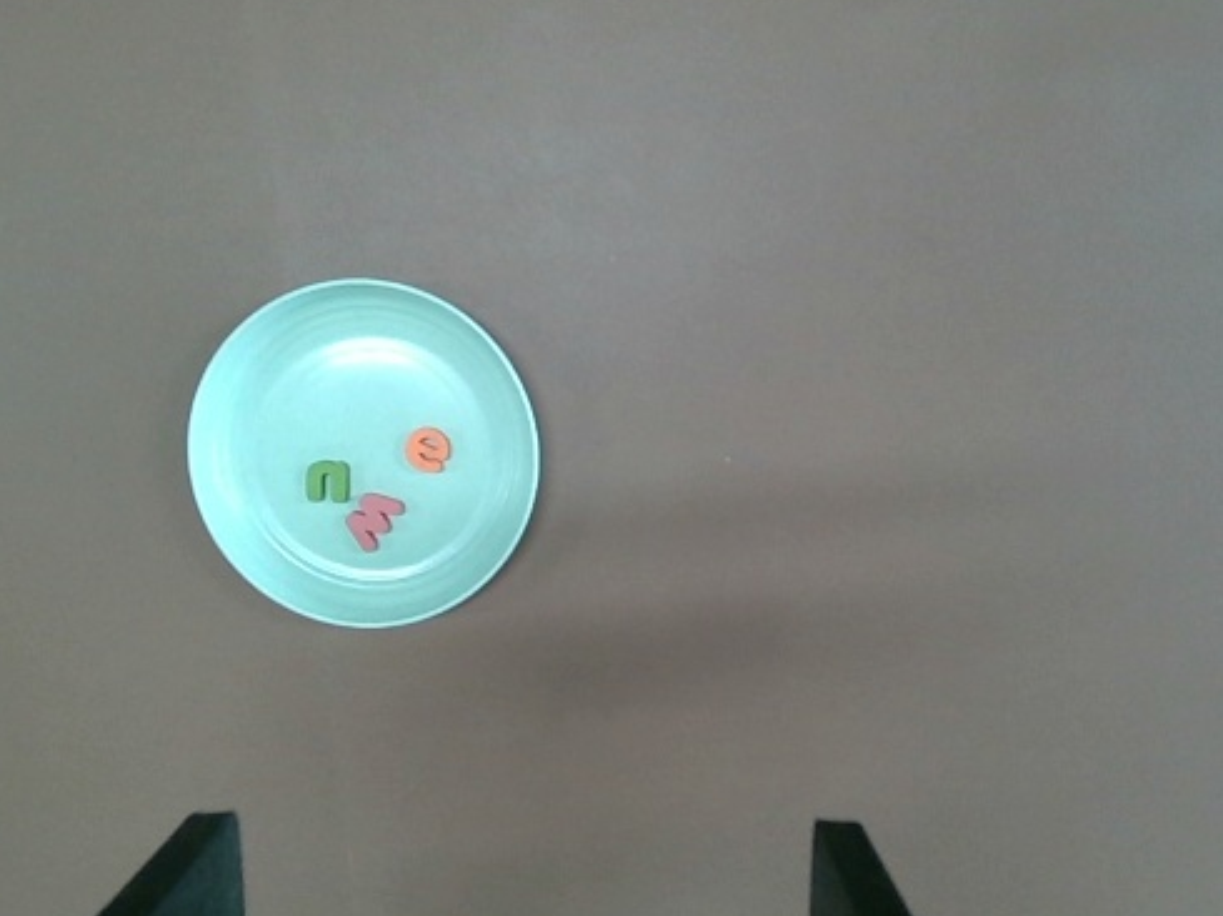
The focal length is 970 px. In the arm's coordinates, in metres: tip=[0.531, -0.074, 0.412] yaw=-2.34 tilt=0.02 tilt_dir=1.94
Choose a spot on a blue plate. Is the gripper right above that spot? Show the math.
Blue plate: at (361, 431)
Spot straight below the gripper: (580, 492)
Error right in the picture ≈ -0.128 m
Error up in the picture ≈ 0.037 m
Picture right, in the arm's axes = (cos(yaw), sin(yaw)) = (cos(-2.34), sin(-2.34)) = (-0.696, -0.718)
Picture up, in the arm's axes = (-sin(yaw), cos(yaw)) = (0.718, -0.696)
Move = error right × picture right + error up × picture up = -0.128 × (-0.696, -0.718) + 0.037 × (0.718, -0.696) = (0.116, 0.066) m
New position = tip + move = (0.531, -0.074) + (0.116, 0.066) = (0.647, -0.008) m
Length of the move = √(0.116² + 0.066²) = 0.133 m
Lined up (within 0.02 m)? 0.133 ≥ 0.02, so no
